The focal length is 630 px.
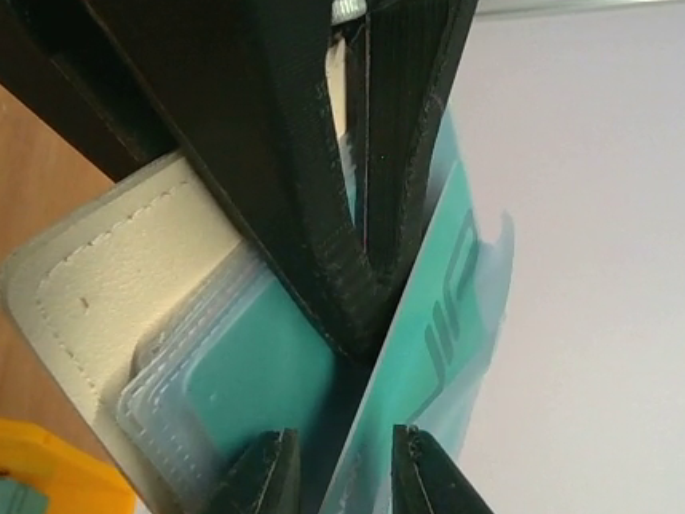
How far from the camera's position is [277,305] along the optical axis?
93mm

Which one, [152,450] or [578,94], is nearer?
[152,450]

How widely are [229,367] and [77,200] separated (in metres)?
0.506

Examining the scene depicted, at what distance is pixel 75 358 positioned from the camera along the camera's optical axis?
7.1 centimetres

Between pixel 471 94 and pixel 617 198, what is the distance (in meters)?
0.190

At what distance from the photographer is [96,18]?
0.059 m

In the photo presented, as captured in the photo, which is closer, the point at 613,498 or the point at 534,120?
the point at 613,498

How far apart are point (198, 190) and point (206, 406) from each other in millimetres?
29

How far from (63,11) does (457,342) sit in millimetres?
96

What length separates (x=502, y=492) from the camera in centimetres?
56.7

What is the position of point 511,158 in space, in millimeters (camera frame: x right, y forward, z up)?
(177, 655, 103)

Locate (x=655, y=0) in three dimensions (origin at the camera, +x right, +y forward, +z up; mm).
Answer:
(342, 673, 280)

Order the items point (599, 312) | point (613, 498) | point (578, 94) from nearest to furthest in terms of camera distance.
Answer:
point (613, 498) < point (599, 312) < point (578, 94)

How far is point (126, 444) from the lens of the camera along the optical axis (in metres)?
0.077

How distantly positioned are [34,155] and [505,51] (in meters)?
0.495

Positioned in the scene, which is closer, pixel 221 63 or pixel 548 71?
pixel 221 63

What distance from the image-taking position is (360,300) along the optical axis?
0.318ft

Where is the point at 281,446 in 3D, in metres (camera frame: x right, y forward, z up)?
(-0.008, 0.086, -0.026)

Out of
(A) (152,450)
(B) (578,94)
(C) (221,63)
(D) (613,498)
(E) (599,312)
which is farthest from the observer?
(B) (578,94)

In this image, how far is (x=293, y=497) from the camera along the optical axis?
0.087 metres

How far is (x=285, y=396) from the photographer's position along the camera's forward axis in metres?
0.096

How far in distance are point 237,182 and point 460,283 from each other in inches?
2.89

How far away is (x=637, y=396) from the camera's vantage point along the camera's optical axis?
0.564 meters
